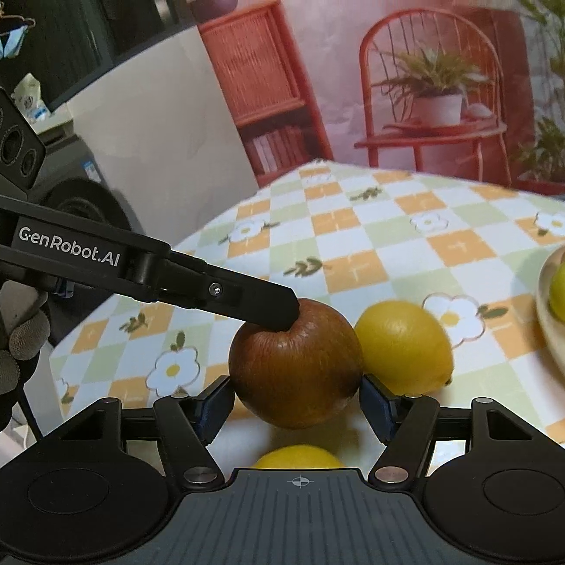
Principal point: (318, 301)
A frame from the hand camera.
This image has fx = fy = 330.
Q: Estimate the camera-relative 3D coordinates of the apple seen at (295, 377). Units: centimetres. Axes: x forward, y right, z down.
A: [12.0, -0.1, 2.8]
